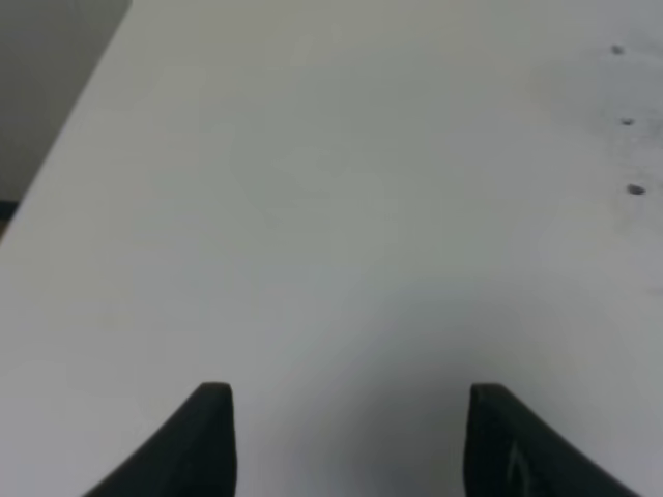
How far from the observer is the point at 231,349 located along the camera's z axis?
36.1 centimetres

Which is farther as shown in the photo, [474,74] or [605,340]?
[474,74]

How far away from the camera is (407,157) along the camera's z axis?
439 mm

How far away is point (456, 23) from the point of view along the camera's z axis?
51.5 centimetres

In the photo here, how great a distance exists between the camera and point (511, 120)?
1.487 ft

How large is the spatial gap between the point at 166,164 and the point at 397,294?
0.19 meters

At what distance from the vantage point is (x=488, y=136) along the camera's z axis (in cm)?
44.7

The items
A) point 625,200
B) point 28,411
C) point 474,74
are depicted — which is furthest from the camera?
point 474,74

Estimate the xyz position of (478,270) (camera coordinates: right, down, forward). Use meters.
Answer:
(0.090, 0.016, 0.385)

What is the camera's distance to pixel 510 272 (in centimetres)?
38.3

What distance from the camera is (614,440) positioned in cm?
32.2

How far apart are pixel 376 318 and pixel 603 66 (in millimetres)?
272

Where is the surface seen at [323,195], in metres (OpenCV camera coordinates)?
(-0.005, -0.034, 0.423)

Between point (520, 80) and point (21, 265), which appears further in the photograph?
point (520, 80)

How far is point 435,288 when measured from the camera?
1.240 feet

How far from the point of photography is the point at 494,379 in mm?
344

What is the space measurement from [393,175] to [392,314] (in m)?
0.11

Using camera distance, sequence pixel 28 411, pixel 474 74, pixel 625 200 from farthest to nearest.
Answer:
1. pixel 474 74
2. pixel 625 200
3. pixel 28 411

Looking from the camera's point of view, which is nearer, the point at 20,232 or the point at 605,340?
the point at 605,340

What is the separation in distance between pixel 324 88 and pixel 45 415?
295 mm

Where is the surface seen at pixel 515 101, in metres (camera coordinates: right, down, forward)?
(0.135, -0.104, 0.463)

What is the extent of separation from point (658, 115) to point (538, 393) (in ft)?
0.77

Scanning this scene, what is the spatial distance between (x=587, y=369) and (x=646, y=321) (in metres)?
0.05
